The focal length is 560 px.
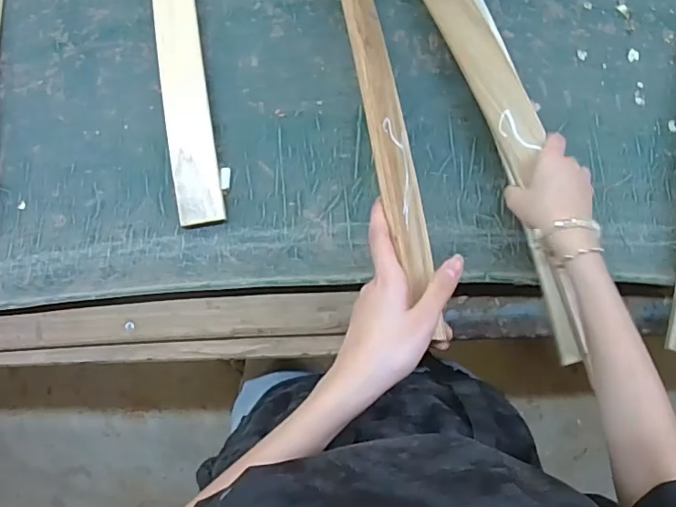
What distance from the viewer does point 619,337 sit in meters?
0.355

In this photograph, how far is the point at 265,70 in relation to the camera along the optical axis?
0.558 metres

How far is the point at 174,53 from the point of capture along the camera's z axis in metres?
0.540

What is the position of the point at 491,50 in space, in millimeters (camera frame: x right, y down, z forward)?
(142, -197, 493)

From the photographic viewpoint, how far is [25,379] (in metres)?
1.298

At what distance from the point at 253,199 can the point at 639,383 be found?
0.377 metres

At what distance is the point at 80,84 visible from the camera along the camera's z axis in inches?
22.39

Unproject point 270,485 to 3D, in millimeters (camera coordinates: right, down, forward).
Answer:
(-28, 97, 220)

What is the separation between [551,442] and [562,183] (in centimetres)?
103.1

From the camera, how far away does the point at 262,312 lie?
52.1 cm

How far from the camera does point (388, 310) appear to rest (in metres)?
0.363

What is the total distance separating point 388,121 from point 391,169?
0.165ft

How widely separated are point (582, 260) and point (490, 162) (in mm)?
184

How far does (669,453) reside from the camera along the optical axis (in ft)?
1.027

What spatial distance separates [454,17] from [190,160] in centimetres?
28.6

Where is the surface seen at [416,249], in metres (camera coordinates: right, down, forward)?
(0.058, -0.004, 0.416)

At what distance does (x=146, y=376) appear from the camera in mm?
1300

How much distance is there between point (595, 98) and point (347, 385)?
41.6cm
